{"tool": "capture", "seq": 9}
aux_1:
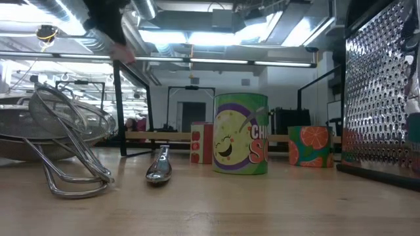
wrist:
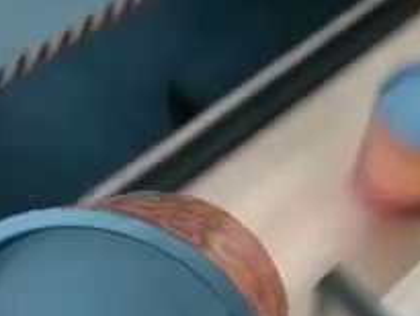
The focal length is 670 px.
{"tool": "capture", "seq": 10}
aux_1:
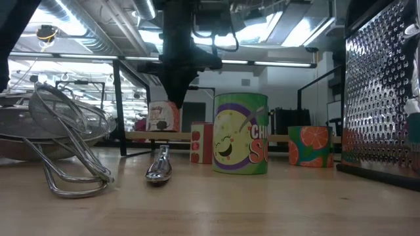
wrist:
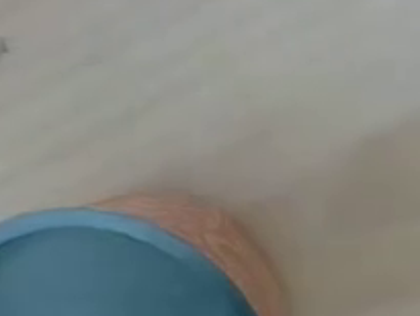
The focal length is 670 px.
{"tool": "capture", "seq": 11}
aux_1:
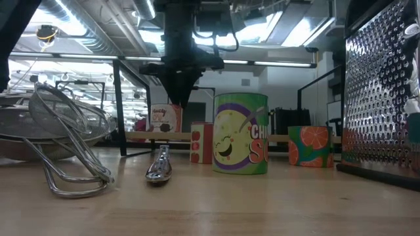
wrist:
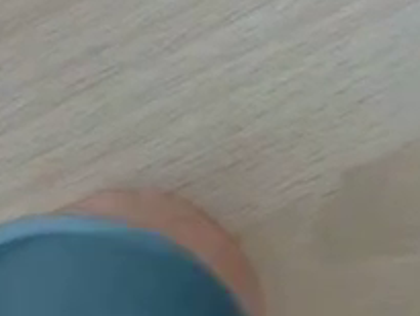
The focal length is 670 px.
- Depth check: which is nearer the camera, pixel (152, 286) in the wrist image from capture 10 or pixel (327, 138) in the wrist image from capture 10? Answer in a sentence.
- When pixel (152, 286) in the wrist image from capture 10 and pixel (327, 138) in the wrist image from capture 10 are compared by distance to the camera, the closer is pixel (152, 286) in the wrist image from capture 10.
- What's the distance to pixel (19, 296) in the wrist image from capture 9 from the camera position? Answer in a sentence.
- In camera coordinates, pixel (19, 296) in the wrist image from capture 9 has a depth of 0.119 metres.
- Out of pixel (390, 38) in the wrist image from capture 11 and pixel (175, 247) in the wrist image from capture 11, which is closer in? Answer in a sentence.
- Comparing pixel (390, 38) in the wrist image from capture 11 with pixel (175, 247) in the wrist image from capture 11, the nearer to the camera is pixel (175, 247) in the wrist image from capture 11.
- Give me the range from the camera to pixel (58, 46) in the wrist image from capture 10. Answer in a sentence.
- Measured from the camera, pixel (58, 46) in the wrist image from capture 10 is 0.160 metres away.
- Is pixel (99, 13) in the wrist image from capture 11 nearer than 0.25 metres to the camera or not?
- Yes.
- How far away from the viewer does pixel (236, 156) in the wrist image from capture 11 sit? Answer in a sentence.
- In camera coordinates, pixel (236, 156) in the wrist image from capture 11 has a depth of 0.161 metres.
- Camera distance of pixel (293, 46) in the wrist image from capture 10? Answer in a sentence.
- In camera coordinates, pixel (293, 46) in the wrist image from capture 10 has a depth of 0.157 metres.
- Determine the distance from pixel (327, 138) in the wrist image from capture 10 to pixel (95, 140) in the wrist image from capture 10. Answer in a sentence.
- From pixel (327, 138) in the wrist image from capture 10 to pixel (95, 140) in the wrist image from capture 10 it is 0.055 metres.
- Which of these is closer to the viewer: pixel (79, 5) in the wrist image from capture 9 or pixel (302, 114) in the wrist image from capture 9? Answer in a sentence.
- Of pixel (79, 5) in the wrist image from capture 9 and pixel (302, 114) in the wrist image from capture 9, the lower depth value goes to pixel (302, 114) in the wrist image from capture 9.
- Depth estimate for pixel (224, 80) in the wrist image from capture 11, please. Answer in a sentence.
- From where the picture was taken, pixel (224, 80) in the wrist image from capture 11 is about 0.161 metres away.
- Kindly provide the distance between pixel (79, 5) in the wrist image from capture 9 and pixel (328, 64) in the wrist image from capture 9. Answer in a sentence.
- A string stretched from pixel (79, 5) in the wrist image from capture 9 to pixel (328, 64) in the wrist image from capture 9 would measure 1.392 metres.
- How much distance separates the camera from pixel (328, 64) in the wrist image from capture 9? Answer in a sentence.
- Seen from the camera, pixel (328, 64) in the wrist image from capture 9 lies at a depth of 0.499 metres.
